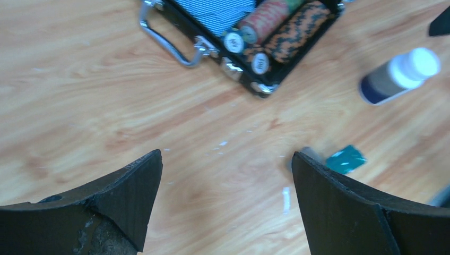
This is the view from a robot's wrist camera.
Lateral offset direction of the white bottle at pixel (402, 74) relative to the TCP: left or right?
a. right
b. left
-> a
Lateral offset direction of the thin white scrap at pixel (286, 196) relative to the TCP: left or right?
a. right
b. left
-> a
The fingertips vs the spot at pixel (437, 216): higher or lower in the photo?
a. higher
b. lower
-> a
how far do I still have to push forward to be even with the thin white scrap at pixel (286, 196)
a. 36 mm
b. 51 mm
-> a
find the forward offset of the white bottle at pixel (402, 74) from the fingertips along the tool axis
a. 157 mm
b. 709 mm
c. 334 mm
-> a
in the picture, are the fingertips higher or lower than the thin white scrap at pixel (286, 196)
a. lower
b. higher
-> b
